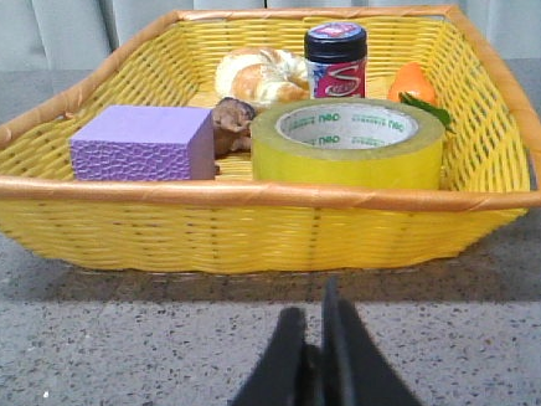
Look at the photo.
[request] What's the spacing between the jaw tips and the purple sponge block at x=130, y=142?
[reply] 0.229 metres
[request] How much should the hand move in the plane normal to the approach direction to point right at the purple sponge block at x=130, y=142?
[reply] 0.096 metres to the left, 0.020 metres down
